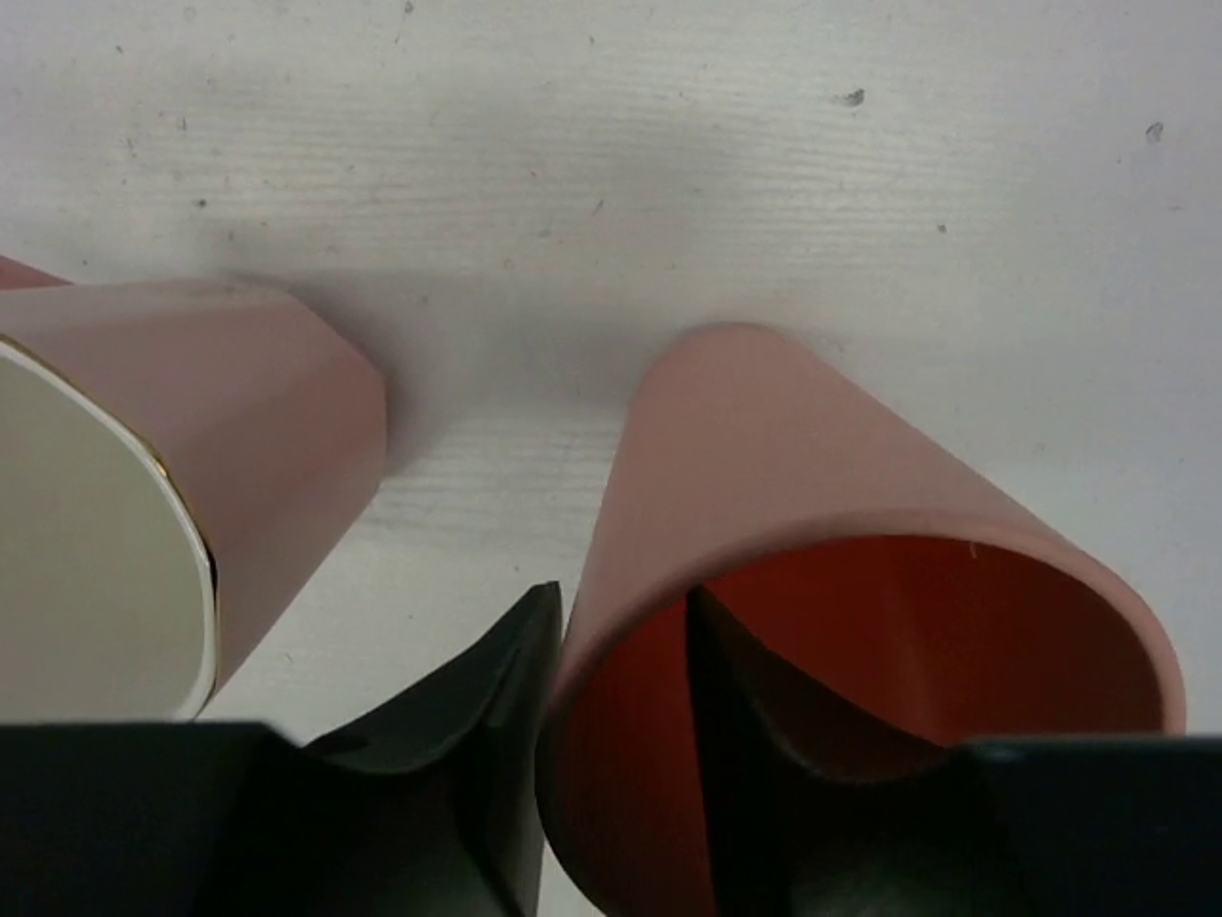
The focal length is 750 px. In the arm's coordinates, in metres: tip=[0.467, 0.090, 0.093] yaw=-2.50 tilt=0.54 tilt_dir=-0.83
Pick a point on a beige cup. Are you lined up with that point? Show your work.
Beige cup: pixel (193, 430)
Spot straight below the gripper: (638, 438)
Error right in the image ≈ -0.070 m
Error up in the image ≈ 0.032 m
Image right, in the arm's axes = (cos(yaw), sin(yaw)) = (cos(-2.50), sin(-2.50)) = (-0.801, -0.598)
Image up, in the arm's axes = (-sin(yaw), cos(yaw)) = (0.598, -0.801)
Move = error right × image right + error up × image up = -0.070 × (-0.801, -0.598) + 0.032 × (0.598, -0.801) = (0.075, 0.016) m
New position = tip + move = (0.467, 0.090) + (0.075, 0.016) = (0.542, 0.106) m
Distance to move = √(0.075² + 0.016²) = 0.077 m
Lined up (within 0.02 m)? 0.077 ≥ 0.02, so no
